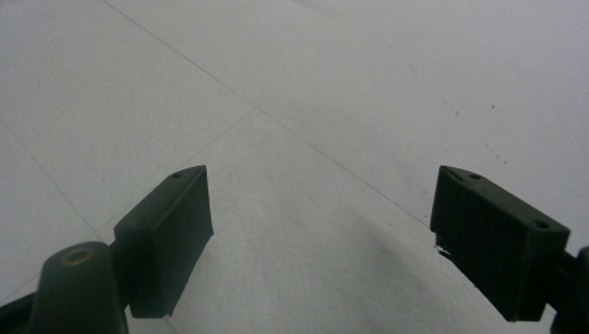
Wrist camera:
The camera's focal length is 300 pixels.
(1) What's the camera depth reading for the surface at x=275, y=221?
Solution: 12.7 cm.
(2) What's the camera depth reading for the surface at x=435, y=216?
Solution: 9.4 cm.
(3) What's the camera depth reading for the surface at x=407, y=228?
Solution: 12.8 cm.
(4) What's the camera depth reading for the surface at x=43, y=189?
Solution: 13.1 cm.
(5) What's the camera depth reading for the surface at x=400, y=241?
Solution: 12.5 cm.
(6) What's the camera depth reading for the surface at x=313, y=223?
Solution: 12.8 cm.
